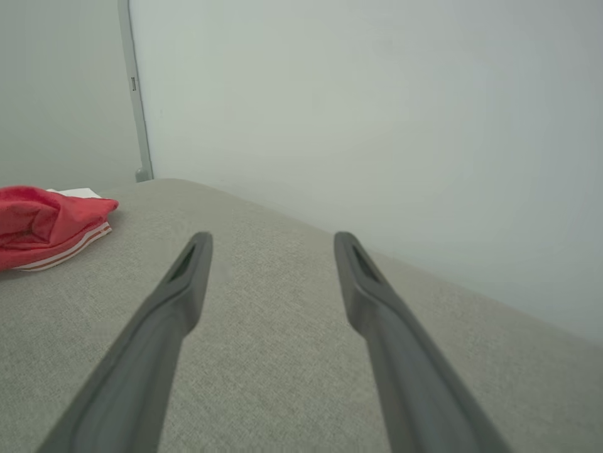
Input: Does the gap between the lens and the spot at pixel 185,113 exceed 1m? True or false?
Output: false
